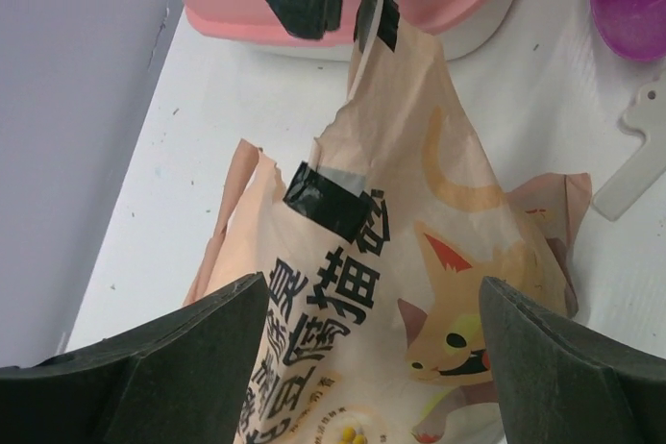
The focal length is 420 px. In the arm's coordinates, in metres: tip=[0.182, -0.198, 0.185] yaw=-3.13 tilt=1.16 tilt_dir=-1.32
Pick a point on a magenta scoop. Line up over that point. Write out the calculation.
Magenta scoop: pixel (643, 26)
Spot straight below the gripper: (428, 291)
Offset right in the picture ≈ 0.105 m
Offset up in the picture ≈ 0.170 m
Picture right, in the arm's axes = (cos(yaw), sin(yaw)) = (cos(-3.13), sin(-3.13)) = (-1.000, -0.012)
Picture up, in the arm's axes = (-sin(yaw), cos(yaw)) = (0.012, -1.000)
Move = offset right · picture right + offset up · picture up = 0.105 · (-1.000, -0.012) + 0.170 · (0.012, -1.000) = (-0.103, -0.171) m
Goal = tip + move = (0.182, -0.198) + (-0.103, -0.171) = (0.079, -0.369) m
Distance to move = √((-0.103)² + (-0.171)²) = 0.200 m
Lined up to begin with (within 0.02 m)? 0.200 ≥ 0.02, so no
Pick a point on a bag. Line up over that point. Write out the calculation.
Bag: pixel (377, 242)
Spot straight below the gripper: (428, 291)
Offset right in the picture ≈ -0.017 m
Offset up in the picture ≈ 0.021 m
Picture right, in the arm's axes = (cos(yaw), sin(yaw)) = (cos(-3.13), sin(-3.13)) = (-1.000, -0.012)
Picture up, in the arm's axes = (-sin(yaw), cos(yaw)) = (0.012, -1.000)
Move = offset right · picture right + offset up · picture up = -0.017 · (-1.000, -0.012) + 0.021 · (0.012, -1.000) = (0.017, -0.021) m
Goal = tip + move = (0.182, -0.198) + (0.017, -0.021) = (0.199, -0.219) m
Distance to move = √(0.017² + (-0.021)²) = 0.027 m
Lined up to begin with (within 0.02 m)? 0.027 ≥ 0.02, so no
